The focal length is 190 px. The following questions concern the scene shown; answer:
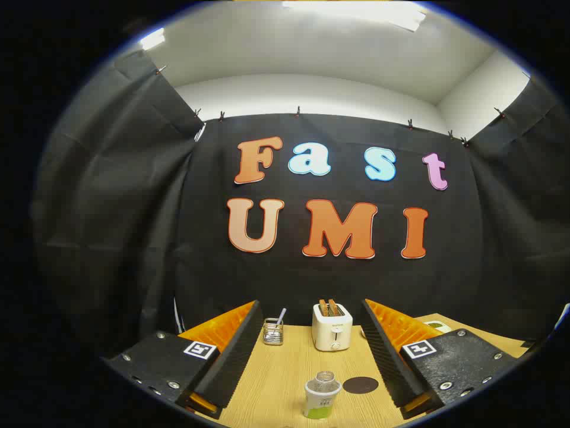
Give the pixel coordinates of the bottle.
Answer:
[322, 395]

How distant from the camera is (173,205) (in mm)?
934

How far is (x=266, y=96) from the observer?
174.5 centimetres

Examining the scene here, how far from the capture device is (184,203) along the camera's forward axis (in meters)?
0.988

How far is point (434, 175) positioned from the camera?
90.5 cm

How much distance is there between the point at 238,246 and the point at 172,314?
22.86 inches

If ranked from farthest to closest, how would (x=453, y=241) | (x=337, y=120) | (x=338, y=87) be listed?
(x=338, y=87) > (x=337, y=120) > (x=453, y=241)

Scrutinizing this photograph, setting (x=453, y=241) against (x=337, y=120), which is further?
(x=337, y=120)

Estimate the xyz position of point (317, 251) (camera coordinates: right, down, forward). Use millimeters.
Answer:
(143, 191, 833)

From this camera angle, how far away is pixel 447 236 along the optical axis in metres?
0.796

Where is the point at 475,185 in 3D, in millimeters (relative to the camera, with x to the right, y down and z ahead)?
(1319, -257, 855)

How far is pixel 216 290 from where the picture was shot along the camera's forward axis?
86.8 centimetres

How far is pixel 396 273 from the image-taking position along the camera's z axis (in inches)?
30.39

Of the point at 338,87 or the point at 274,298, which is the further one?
the point at 338,87

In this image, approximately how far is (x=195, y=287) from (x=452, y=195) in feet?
5.207

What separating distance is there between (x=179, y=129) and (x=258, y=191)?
711 millimetres

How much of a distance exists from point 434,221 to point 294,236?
2.520 feet

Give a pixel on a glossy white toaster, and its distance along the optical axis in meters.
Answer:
[332,327], 0.502 meters

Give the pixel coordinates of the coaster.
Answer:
[360,384]

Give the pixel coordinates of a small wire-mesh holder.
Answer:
(272, 331)

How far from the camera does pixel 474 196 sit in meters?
0.835
